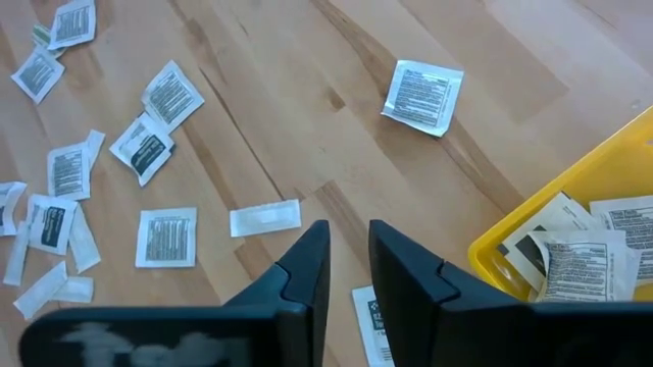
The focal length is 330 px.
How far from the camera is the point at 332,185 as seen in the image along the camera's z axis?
10.32 inches

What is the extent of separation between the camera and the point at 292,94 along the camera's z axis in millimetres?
286

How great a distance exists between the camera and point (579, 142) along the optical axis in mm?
227

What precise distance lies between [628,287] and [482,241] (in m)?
0.095

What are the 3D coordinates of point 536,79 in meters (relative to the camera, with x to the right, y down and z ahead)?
(0.155, -0.075, 0.241)

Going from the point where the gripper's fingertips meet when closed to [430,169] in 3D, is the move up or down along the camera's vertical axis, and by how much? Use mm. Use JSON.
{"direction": "up", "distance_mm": 27}

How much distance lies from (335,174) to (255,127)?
0.273ft

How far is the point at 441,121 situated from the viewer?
0.818 ft

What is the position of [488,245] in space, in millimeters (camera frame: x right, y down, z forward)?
(97, 38, 196)

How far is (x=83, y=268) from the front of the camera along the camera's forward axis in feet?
0.987

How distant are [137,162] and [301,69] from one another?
174 millimetres

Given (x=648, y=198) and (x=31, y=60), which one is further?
(x=31, y=60)

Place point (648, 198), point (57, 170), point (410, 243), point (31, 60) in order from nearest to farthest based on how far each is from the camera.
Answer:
point (410, 243) < point (648, 198) < point (57, 170) < point (31, 60)

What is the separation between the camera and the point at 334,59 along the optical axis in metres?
0.283

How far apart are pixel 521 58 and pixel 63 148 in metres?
0.425

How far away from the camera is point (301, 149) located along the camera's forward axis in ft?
0.899

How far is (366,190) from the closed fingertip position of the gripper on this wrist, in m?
0.148

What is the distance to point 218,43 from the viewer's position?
0.314 meters

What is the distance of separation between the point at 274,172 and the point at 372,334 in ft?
0.472

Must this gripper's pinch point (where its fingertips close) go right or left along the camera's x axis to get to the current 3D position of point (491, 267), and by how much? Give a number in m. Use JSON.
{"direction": "right", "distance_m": 0.094}

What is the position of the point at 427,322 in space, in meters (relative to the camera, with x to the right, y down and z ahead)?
(0.020, 0.028, 0.065)

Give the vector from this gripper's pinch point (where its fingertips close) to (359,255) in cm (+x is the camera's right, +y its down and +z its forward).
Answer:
(1.5, 3.6, 13.8)

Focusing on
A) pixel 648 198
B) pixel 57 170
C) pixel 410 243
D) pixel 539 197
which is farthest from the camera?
pixel 57 170

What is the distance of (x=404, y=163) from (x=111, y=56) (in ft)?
1.044

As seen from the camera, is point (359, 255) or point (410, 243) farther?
point (359, 255)

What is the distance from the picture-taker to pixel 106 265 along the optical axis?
0.972ft

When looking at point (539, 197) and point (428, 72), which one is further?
point (428, 72)
